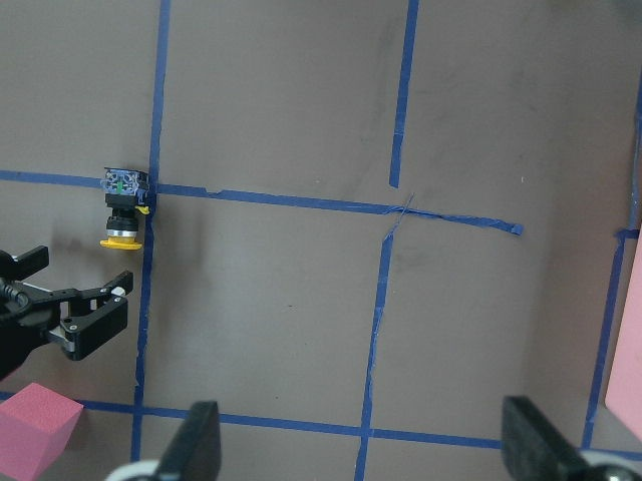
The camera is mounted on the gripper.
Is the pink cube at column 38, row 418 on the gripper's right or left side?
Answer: For the pink cube at column 38, row 418, it's left.
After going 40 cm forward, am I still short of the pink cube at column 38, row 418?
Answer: nope
